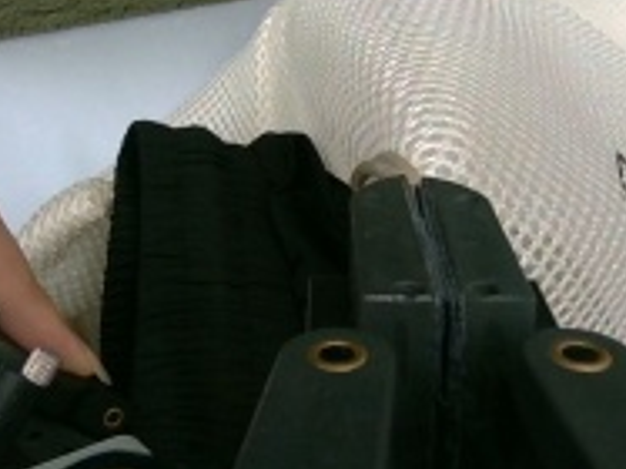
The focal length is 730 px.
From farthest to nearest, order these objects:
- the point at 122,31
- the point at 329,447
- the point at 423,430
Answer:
the point at 122,31, the point at 423,430, the point at 329,447

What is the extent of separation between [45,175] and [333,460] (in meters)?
0.267

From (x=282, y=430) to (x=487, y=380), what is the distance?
0.032 m

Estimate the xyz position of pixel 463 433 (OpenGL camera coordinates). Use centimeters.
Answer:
(1.8, -2.3, -8.6)

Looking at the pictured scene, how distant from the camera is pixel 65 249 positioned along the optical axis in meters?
0.235

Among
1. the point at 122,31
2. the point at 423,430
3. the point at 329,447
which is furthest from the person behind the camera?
the point at 122,31

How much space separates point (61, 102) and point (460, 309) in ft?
0.880

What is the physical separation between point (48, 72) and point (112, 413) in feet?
0.609

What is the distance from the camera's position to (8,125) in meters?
0.303

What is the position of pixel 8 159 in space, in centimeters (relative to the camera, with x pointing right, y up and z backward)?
(-12.2, 3.1, -29.8)

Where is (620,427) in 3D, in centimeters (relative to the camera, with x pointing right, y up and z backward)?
(2.6, -1.6, -6.1)

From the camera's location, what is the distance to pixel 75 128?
30.8 cm

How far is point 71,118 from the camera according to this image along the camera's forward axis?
310 mm

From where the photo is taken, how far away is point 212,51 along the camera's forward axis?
0.338m

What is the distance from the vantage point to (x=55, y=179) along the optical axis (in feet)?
0.979

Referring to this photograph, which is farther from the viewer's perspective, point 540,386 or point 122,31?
point 122,31

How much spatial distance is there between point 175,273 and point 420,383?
0.385 ft

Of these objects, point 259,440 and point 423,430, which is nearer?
point 259,440

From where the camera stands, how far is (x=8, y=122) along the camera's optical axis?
30.3 cm

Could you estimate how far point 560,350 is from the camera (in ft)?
0.241

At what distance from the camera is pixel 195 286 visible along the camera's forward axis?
19.0cm

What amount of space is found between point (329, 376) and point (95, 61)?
0.286m
